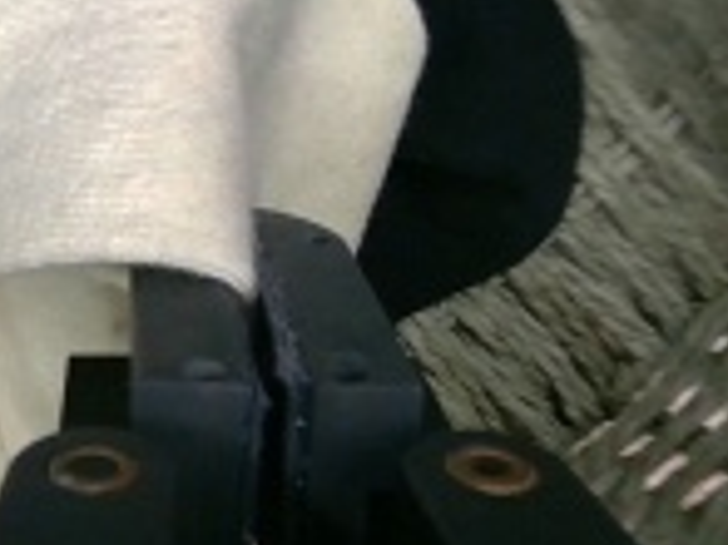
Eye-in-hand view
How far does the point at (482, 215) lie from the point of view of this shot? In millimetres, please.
approx. 190 millimetres
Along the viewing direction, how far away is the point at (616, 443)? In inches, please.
approx. 7.6 inches
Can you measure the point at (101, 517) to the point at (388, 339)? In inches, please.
approx. 1.2 inches
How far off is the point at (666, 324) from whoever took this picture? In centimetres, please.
approx. 21.0 centimetres
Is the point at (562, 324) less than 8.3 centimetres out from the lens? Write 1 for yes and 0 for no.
0
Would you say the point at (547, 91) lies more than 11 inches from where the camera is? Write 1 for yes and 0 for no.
0
